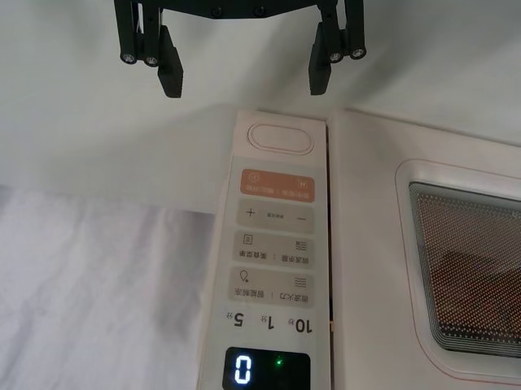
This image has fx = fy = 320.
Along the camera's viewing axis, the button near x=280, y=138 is 0.277 metres out.
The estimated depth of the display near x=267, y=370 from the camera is 0.193 metres.
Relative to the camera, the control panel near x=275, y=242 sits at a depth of 0.231 metres.
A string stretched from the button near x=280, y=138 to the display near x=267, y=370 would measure 0.176 metres.
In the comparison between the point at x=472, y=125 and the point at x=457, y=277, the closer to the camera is the point at x=457, y=277.
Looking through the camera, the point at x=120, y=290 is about 0.533 metres away.
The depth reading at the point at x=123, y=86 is 0.295 metres.
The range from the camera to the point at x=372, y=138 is 0.293 metres.
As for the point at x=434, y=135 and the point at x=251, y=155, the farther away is the point at x=434, y=135.
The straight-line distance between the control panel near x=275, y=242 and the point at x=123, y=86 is 0.203 metres.
